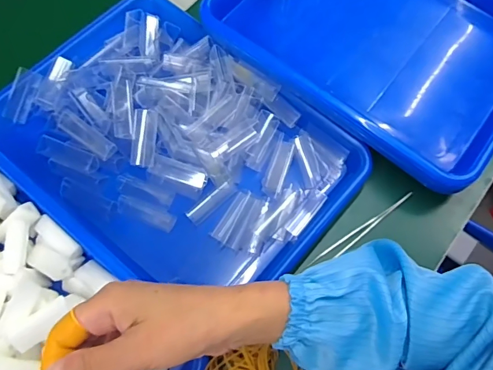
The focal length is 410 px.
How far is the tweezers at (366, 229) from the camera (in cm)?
40.8
